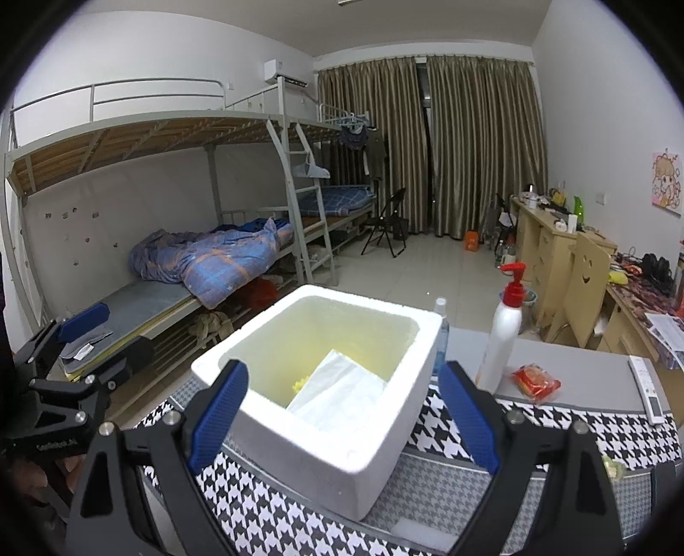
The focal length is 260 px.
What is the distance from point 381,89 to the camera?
2875 mm

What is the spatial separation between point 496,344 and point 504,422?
9.85 inches

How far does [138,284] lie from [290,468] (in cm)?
202.5

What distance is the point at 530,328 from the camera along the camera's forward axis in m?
1.51

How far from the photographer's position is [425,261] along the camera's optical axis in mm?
2703

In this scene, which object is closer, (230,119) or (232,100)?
(230,119)

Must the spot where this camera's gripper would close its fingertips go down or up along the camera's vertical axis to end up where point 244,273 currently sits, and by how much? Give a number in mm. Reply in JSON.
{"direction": "up", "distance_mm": 136}

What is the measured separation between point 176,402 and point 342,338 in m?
0.30

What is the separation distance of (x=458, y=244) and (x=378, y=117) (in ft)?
6.89

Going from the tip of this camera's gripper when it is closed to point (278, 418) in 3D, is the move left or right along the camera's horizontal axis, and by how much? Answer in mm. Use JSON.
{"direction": "left", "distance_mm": 42}

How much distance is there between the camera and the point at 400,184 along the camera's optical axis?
3414 mm

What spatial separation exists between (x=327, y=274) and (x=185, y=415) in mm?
2445

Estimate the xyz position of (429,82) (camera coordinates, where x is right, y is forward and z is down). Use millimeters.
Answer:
(1171, 2541, -2801)

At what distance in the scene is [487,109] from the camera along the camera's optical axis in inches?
95.52

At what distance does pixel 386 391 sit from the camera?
0.546 ft

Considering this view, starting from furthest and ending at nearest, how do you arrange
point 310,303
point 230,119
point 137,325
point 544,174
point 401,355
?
1. point 544,174
2. point 230,119
3. point 137,325
4. point 310,303
5. point 401,355

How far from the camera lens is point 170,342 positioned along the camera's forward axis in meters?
1.51

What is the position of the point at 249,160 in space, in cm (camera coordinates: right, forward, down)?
(-103.6, 255.6, -147.1)

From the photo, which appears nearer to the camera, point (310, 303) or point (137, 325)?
point (310, 303)

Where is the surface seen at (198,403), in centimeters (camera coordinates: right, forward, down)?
(-5.1, 7.7, 4.0)

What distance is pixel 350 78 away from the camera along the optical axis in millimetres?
2961

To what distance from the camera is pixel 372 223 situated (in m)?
3.15

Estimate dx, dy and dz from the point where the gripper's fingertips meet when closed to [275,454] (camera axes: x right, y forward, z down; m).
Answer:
(-0.052, 0.041, 0.090)

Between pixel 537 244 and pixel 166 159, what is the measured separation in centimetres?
337.1

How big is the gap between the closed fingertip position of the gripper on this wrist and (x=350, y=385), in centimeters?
10.5

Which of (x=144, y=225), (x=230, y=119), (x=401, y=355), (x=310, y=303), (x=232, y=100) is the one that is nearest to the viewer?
(x=401, y=355)

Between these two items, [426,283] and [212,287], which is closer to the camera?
[212,287]
